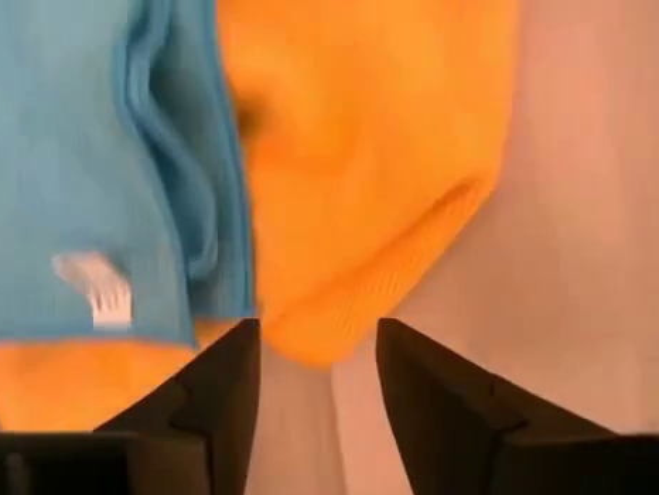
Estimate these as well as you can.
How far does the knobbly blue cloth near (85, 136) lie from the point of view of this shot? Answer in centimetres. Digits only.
16.7
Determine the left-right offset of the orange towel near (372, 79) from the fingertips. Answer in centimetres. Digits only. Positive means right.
+1.7
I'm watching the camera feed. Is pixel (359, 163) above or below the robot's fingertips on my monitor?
above
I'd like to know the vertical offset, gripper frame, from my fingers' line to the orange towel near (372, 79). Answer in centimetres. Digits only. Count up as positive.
+5.7
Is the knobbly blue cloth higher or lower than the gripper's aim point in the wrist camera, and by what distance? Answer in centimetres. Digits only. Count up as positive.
+3.8
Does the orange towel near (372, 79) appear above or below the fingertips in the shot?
above
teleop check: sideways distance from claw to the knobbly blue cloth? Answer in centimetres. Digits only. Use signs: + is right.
-8.2
